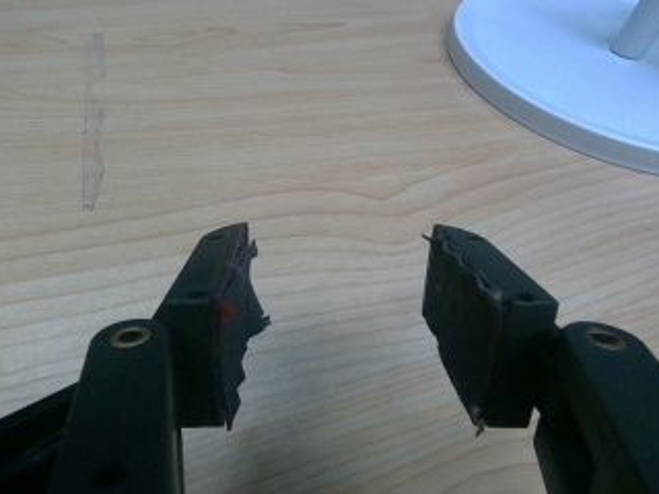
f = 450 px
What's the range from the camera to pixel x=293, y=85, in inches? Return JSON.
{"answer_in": 9.6}
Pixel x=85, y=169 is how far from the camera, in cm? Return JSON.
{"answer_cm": 18.9}
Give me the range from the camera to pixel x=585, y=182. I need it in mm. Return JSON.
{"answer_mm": 216}
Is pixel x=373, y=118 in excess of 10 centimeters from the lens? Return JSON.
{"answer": true}
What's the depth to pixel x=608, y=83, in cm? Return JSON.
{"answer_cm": 25.5}
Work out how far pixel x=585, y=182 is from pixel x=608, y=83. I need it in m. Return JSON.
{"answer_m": 0.079}
